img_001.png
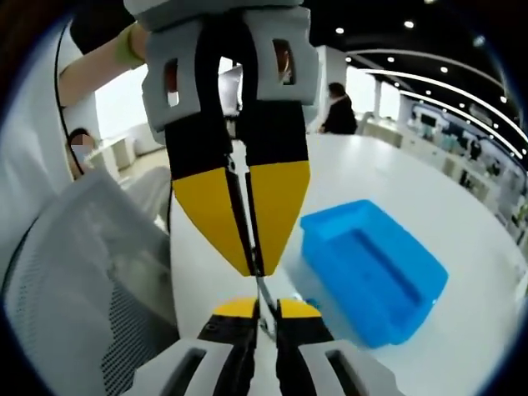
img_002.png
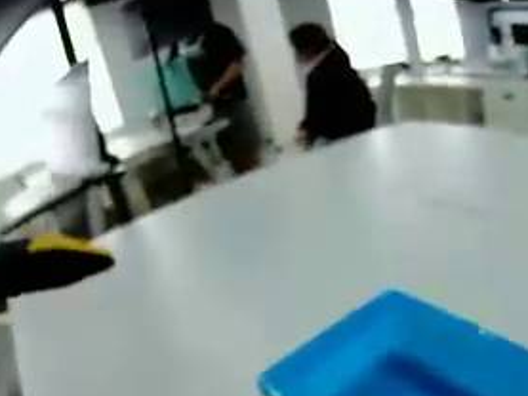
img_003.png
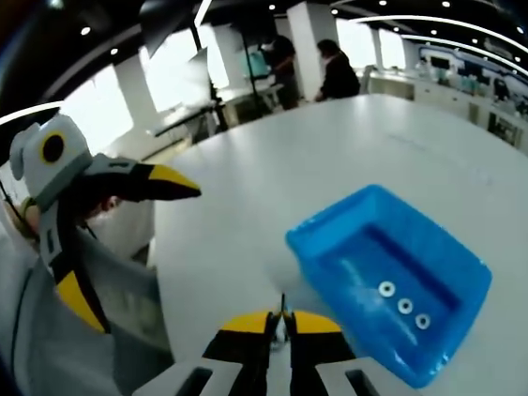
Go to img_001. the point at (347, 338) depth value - 11.6 cm
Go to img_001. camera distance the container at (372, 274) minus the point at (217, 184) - 11.5 cm
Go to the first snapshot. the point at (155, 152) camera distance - 348.7 cm
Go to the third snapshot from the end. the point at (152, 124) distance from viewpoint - 6.0 cm
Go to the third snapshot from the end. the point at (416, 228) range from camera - 24.2 cm
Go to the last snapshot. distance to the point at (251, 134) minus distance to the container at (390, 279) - 45.2 cm
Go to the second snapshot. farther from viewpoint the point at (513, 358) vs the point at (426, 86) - The point at (426, 86)
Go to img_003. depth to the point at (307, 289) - 17.8 cm
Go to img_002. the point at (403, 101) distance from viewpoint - 318.4 cm
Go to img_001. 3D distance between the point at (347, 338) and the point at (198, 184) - 18.4 cm
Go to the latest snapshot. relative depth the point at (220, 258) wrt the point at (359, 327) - 12.5 cm
